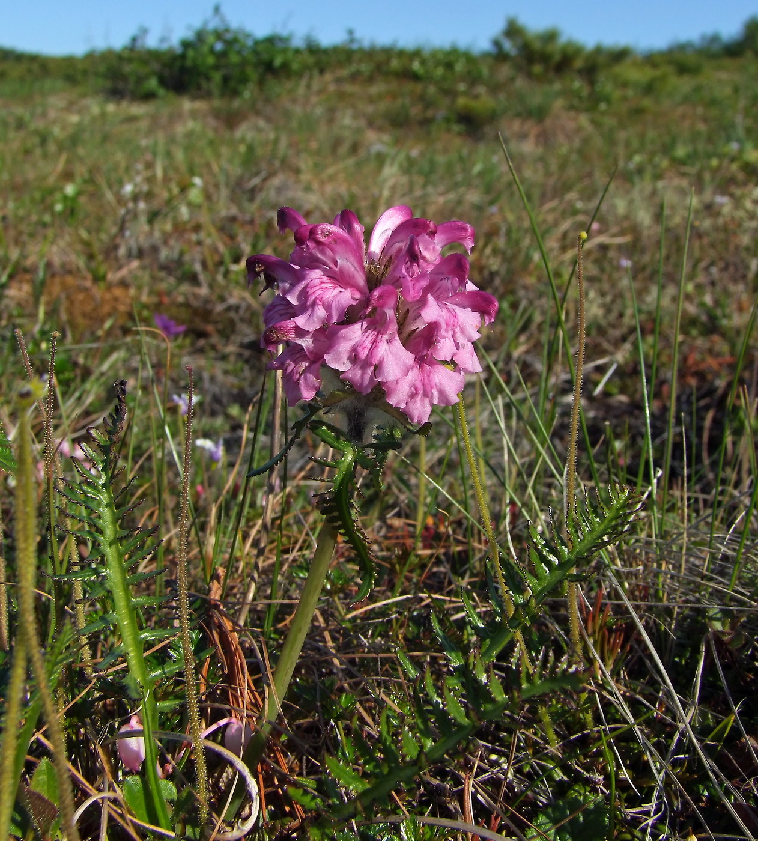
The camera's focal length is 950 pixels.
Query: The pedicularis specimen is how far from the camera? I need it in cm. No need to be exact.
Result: Roughly 19 cm
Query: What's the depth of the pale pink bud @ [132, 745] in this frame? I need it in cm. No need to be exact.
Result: Roughly 22 cm
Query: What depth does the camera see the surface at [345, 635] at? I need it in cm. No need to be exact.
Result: Roughly 27 cm
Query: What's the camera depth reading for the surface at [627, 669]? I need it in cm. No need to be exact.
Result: Roughly 27 cm
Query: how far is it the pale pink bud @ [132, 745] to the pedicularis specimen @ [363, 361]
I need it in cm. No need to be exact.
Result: Roughly 10 cm
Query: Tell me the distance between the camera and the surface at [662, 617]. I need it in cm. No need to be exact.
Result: Roughly 27 cm
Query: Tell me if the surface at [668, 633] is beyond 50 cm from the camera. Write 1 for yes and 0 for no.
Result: 0
